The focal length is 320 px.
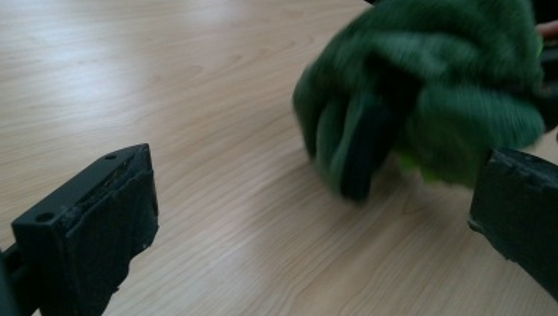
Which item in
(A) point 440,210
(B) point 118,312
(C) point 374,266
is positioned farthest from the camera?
(A) point 440,210

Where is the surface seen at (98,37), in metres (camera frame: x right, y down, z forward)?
(-0.174, -0.116, 0.304)

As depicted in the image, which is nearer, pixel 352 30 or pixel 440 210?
pixel 352 30

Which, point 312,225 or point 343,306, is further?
point 312,225

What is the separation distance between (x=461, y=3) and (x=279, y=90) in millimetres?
183

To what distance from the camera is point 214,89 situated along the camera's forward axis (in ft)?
0.952

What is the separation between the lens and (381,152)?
177mm

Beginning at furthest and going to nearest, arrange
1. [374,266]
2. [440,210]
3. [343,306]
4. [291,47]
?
[291,47]
[440,210]
[374,266]
[343,306]

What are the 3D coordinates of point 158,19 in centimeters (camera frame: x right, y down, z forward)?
(-13.5, -15.5, 35.4)

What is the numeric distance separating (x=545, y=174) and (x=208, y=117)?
0.749 ft

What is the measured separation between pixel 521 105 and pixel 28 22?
39.3cm

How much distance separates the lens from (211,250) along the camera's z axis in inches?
7.31

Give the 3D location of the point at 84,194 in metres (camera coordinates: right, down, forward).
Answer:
(-0.038, 0.007, 0.062)

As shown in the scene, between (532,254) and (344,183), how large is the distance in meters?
0.107

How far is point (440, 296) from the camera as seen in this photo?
0.650 feet

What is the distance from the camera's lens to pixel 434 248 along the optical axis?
0.730 ft

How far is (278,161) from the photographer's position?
0.246 meters

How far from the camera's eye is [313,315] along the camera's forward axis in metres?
0.174

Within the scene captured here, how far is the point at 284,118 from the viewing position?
0.284 meters

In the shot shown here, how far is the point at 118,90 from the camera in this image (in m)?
0.260

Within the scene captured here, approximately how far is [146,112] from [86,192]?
0.203m

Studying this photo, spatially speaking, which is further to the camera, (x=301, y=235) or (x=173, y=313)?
(x=301, y=235)

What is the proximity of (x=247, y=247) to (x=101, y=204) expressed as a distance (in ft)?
0.447
